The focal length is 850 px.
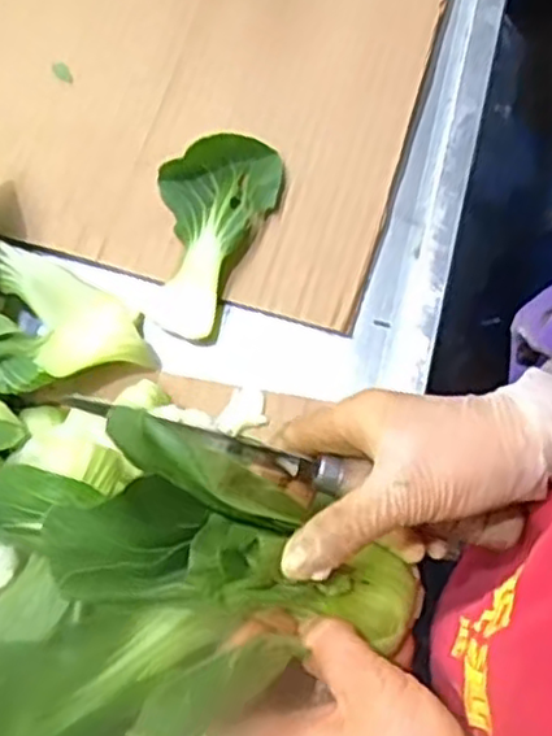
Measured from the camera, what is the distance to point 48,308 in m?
0.48

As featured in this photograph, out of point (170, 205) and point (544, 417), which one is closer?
point (544, 417)

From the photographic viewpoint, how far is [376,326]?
1.602 ft

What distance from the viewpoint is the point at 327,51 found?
527 mm

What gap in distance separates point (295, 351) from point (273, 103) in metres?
0.15

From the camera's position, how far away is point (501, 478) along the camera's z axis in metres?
0.33

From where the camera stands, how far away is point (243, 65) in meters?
0.53

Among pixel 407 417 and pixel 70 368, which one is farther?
pixel 70 368

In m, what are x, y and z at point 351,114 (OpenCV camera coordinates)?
(0.046, -0.151, 0.510)

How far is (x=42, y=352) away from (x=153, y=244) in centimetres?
9.2

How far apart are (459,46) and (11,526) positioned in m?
0.38

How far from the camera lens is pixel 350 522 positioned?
1.071 feet

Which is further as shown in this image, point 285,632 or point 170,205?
point 170,205

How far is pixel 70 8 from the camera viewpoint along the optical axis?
54.5 centimetres

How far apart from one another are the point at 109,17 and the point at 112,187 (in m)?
0.12

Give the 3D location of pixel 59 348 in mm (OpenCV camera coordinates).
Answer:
(-116, -10, 470)

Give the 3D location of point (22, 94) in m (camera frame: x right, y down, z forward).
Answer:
(-0.152, -0.166, 0.532)

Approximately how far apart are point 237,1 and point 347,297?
0.21 m

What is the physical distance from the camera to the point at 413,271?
0.49 meters

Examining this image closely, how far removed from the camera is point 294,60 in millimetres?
526
